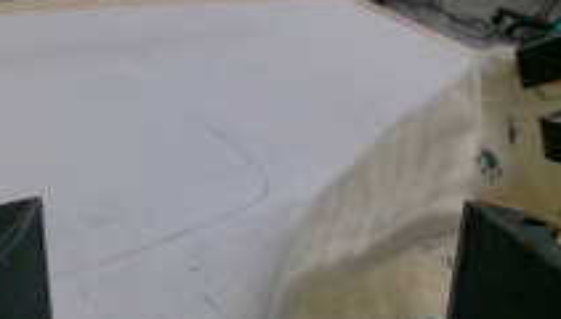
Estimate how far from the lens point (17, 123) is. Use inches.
10.3 in
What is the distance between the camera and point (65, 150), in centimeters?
25.6 cm
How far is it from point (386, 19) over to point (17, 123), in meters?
0.419 m
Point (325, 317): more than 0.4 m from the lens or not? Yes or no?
No
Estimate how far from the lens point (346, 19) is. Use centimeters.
55.3 cm
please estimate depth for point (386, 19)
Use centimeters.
59.6 cm
